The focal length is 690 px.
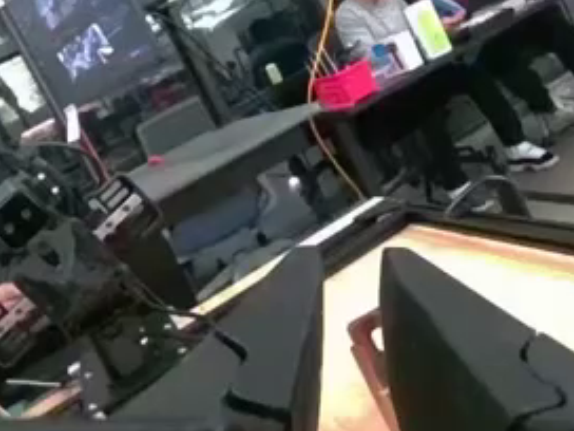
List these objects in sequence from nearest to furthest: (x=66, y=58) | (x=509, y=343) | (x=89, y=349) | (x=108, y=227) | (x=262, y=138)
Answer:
(x=509, y=343), (x=108, y=227), (x=89, y=349), (x=262, y=138), (x=66, y=58)

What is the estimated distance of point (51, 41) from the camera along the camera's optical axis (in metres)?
1.61

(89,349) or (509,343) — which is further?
(89,349)

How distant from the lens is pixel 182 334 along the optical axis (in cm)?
77.8

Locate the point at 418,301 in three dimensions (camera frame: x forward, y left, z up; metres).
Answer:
(0.084, -0.016, -0.010)

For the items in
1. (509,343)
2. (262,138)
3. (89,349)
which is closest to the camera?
(509,343)

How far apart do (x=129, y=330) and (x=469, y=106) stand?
2.96 meters

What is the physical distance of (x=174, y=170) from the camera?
1.44m

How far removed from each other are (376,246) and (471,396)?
0.79 metres

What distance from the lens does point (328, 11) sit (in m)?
3.12

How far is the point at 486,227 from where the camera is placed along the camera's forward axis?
0.70 metres

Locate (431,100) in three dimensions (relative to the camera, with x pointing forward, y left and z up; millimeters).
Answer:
(3176, -680, 545)

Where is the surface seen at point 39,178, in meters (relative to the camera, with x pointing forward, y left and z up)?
(0.628, 0.228, 0.035)

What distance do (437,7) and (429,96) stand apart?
40.9 cm

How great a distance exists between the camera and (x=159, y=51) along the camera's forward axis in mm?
1297

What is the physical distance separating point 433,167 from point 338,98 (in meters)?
0.69

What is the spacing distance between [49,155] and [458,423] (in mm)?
668

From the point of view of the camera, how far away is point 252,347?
7.2cm

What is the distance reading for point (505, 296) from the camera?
0.55 metres

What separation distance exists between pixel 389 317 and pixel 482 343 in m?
0.03

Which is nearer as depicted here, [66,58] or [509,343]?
[509,343]

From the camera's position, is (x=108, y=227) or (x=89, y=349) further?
(x=89, y=349)

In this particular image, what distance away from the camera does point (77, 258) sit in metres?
0.57
